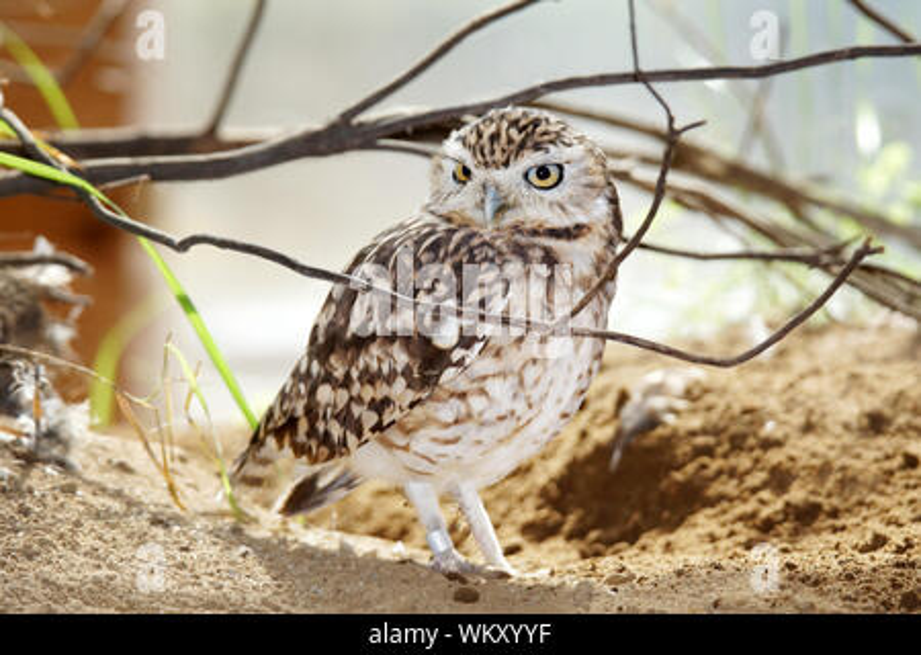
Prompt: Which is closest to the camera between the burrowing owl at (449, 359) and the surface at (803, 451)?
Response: The burrowing owl at (449, 359).

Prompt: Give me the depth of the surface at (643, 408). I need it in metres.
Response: 0.990 metres.

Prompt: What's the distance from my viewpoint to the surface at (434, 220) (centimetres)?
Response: 80.6 centimetres.

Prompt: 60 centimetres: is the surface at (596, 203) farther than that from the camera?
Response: Yes.

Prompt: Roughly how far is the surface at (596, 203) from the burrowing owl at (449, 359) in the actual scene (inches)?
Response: 4.3 inches.

